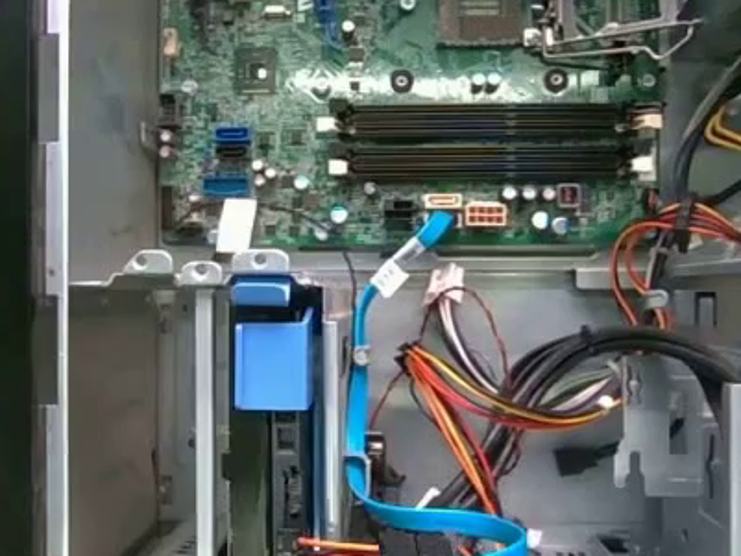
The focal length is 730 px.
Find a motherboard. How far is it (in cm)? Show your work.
Location: (420, 23)
Opposite edges: (163, 42), (668, 42)
Apparent size = 668 - 163 = 505 px
True size ≈ 24.3 cm
Depth = focal length × true size / apparent size = 730 × 24.3 / 505 = 35.1 cm
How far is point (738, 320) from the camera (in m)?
0.279
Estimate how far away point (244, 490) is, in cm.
22.4
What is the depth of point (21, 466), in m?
0.206
